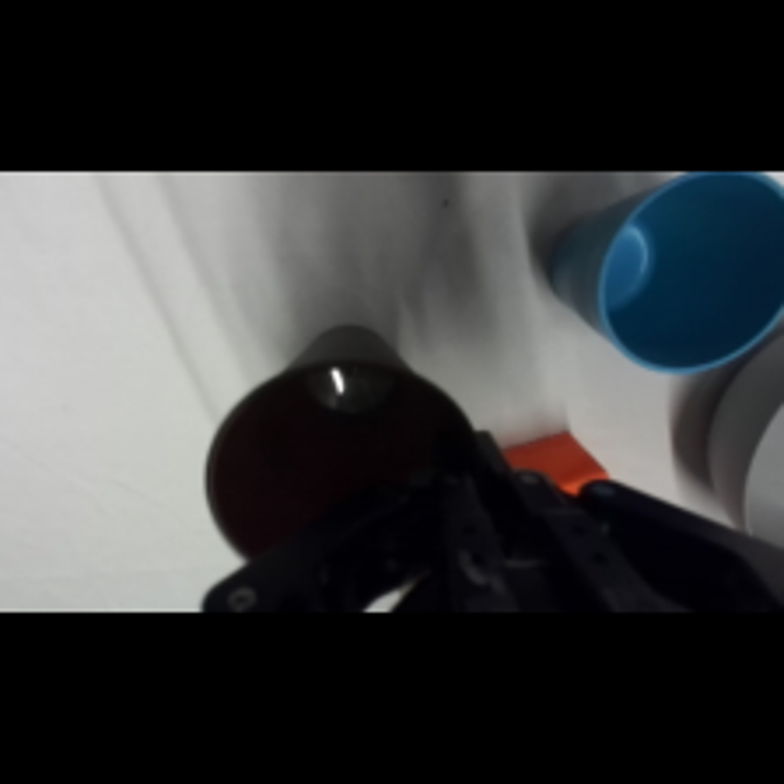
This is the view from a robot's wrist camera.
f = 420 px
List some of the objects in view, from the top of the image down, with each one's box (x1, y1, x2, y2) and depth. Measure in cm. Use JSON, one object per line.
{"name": "blue cup", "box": [550, 172, 784, 374], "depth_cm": 21.6}
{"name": "white bowl", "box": [707, 336, 784, 546], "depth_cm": 22.4}
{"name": "orange block", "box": [504, 434, 609, 497], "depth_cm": 24.9}

